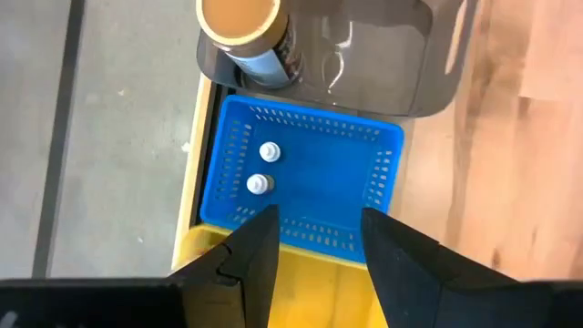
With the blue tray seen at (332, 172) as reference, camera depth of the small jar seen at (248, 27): closer.
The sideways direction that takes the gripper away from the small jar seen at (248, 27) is right.
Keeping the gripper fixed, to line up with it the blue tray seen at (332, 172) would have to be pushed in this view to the left.
